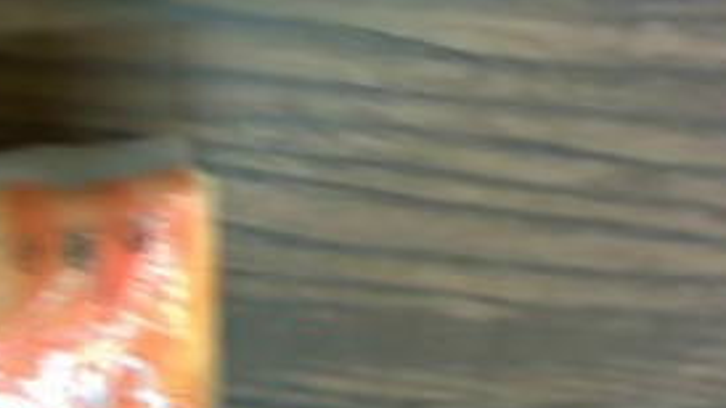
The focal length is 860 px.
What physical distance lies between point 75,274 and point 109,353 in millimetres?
13

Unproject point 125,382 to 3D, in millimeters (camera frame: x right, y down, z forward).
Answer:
(-34, 26, 118)

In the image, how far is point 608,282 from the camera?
0.579 ft

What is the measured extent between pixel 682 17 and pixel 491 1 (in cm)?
3.5

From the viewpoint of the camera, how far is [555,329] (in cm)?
17.6

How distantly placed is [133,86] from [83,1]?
0.01m

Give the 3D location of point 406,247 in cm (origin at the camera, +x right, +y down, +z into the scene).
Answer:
(0.7, 0.8, 16.0)

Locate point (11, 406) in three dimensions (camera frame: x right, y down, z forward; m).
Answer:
(-0.049, 0.029, 0.113)

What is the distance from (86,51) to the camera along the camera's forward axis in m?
0.13

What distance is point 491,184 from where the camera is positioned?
162mm

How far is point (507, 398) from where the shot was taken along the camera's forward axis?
0.18 meters

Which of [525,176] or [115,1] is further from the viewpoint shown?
[525,176]

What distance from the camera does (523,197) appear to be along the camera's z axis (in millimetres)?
165

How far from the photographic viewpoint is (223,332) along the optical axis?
0.503ft

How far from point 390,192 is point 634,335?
61mm

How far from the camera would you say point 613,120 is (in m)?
0.17

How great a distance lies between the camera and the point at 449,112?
0.508ft

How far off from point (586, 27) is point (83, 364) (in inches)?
3.98

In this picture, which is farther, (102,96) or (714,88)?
(714,88)

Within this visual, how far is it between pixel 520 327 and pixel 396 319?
2.5 centimetres

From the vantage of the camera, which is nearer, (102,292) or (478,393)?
(102,292)
